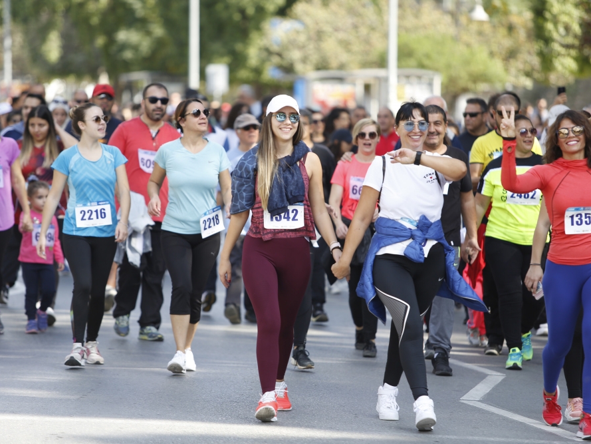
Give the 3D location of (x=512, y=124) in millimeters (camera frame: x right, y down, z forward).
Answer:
(1292, -577, 11271)

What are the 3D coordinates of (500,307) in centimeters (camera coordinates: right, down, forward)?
(170, 71, 1566)

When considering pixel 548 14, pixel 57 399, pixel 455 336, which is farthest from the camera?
pixel 548 14

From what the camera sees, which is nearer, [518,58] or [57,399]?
[57,399]

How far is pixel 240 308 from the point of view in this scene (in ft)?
64.6

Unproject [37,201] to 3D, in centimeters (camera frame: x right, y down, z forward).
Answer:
(-264, -21, 1940)

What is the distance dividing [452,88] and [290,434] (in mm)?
65235

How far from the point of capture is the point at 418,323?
37.4 ft

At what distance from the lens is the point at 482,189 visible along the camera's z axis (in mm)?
15763

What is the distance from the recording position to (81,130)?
617 inches

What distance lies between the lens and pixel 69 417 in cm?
1178

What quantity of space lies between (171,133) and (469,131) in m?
4.00

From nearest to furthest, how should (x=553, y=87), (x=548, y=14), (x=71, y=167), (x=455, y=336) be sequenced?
(x=71, y=167)
(x=455, y=336)
(x=548, y=14)
(x=553, y=87)

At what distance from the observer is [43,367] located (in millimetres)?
14801

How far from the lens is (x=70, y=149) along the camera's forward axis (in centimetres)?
1540

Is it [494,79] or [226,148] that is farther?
[494,79]

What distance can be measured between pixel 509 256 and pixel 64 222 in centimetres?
362

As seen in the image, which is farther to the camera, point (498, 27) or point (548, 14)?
point (498, 27)

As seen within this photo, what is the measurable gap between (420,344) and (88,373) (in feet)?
12.7

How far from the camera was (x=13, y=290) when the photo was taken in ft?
76.6

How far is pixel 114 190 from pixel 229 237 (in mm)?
3342

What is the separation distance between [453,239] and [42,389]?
12.0 ft

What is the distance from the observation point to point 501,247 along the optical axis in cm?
1554
